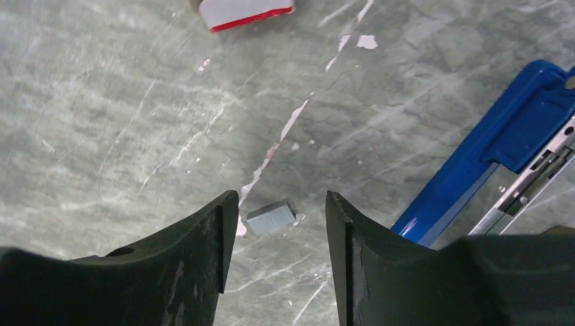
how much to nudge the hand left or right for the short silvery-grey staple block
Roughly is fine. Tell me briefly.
6 millimetres left, approximately.
